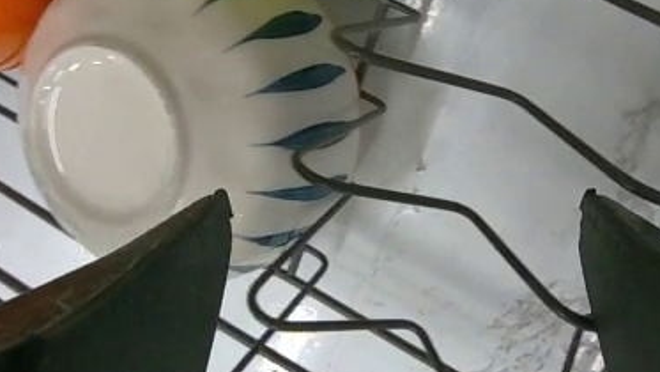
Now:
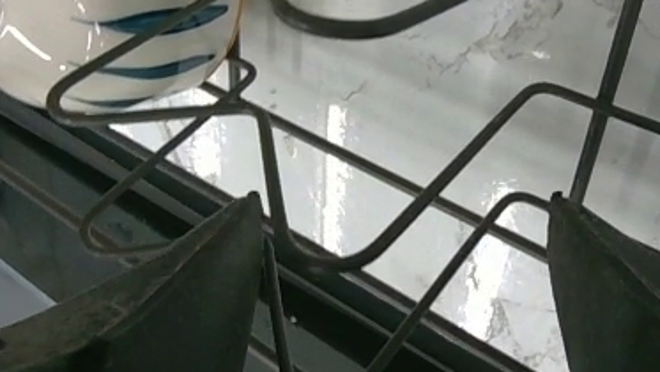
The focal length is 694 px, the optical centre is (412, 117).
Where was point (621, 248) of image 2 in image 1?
on the gripper
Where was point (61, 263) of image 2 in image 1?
out of view
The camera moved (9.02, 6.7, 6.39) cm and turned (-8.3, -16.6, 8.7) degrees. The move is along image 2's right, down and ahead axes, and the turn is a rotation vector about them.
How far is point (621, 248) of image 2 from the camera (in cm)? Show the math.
Match in image 1: it moves with the camera, so can't triangulate
Depth by eye ≈ 11.0 cm
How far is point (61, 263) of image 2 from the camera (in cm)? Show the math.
Match in image 1: out of view, so can't triangulate
Depth by eye ≈ 38.8 cm
